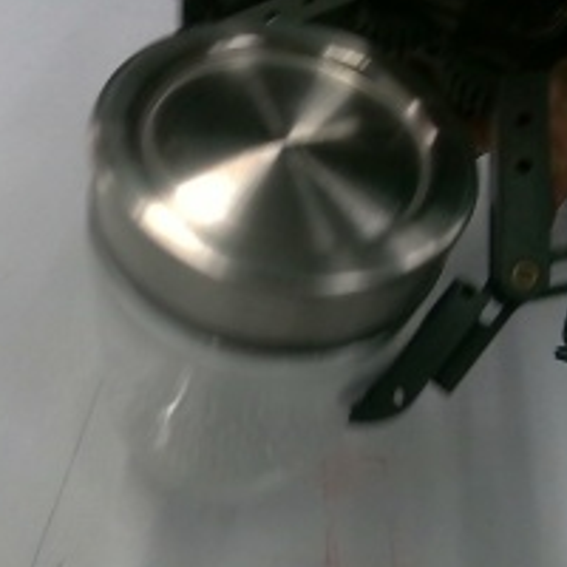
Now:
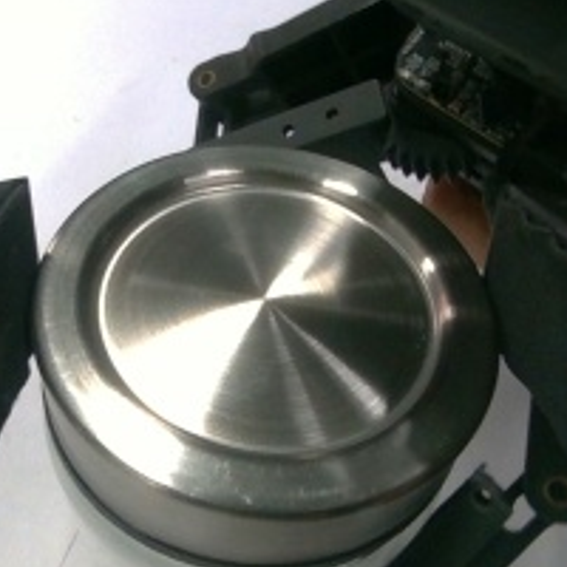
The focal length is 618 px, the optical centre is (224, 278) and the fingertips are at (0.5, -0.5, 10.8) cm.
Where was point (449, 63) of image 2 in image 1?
out of view
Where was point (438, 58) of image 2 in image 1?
out of view
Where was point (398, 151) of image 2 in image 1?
[369, 29]
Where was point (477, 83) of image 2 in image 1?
out of view
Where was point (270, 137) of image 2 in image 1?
[258, 23]
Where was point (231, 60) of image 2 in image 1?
out of view
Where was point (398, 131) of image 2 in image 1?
[368, 12]
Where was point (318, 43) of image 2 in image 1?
out of view
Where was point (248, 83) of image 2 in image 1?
out of view
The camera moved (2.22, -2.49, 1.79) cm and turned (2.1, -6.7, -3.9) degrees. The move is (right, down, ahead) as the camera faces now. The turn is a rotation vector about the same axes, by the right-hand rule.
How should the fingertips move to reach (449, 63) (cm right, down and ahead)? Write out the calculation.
Match in image 1: out of view, so can't triangulate
Depth by eye ≈ 11.7 cm
Right of the camera = (x - centre x) * depth / focal length = (449 - 224) * 11.7 / 618 = 4.3 cm
Down from the camera = (y - centre y) * depth / focal length = (63 - 278) * 11.7 / 618 = -4.1 cm
Offset = (right, down, depth) - fingertips = (4.3, -4.1, 11.7) - (0.5, -0.5, 10.8) = (3.8, -3.6, 0.9) cm
Is that point where the fingertips would close? no
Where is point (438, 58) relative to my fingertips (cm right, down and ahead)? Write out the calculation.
Match in image 1: out of view, so can't triangulate
Depth by eye ≈ 11.8 cm
Right of the camera = (x - centre x) * depth / focal length = (438 - 224) * 11.8 / 618 = 4.1 cm
Down from the camera = (y - centre y) * depth / focal length = (58 - 278) * 11.8 / 618 = -4.2 cm
Offset = (right, down, depth) - fingertips = (4.1, -4.2, 11.8) - (0.5, -0.5, 10.8) = (3.6, -3.7, 1.0) cm
Is that point where the fingertips would close? no
